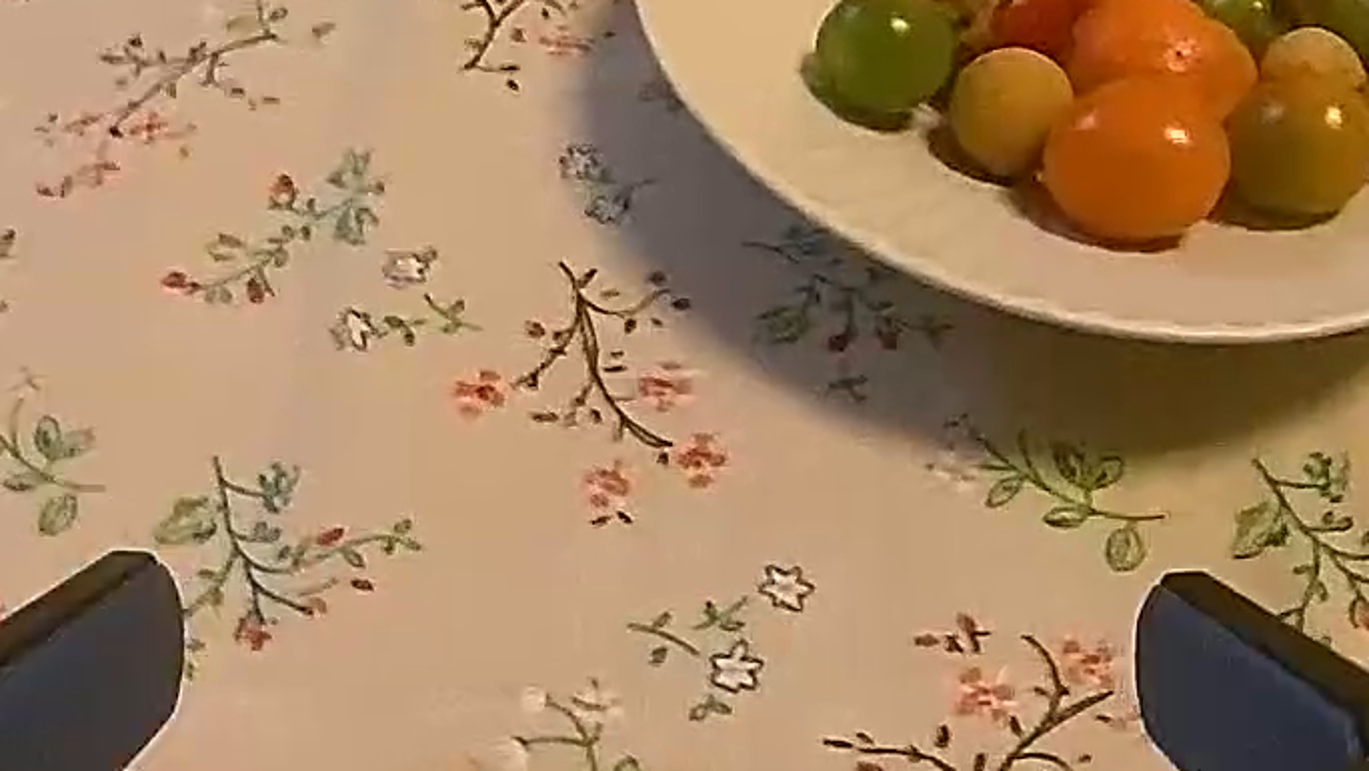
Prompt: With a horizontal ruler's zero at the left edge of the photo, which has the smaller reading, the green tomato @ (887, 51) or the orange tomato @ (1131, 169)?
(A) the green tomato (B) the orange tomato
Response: (A) the green tomato

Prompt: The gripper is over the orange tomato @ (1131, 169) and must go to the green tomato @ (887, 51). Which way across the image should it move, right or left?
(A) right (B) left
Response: (B) left

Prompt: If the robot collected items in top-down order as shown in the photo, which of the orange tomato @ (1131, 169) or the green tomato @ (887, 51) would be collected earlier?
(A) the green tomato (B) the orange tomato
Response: (A) the green tomato

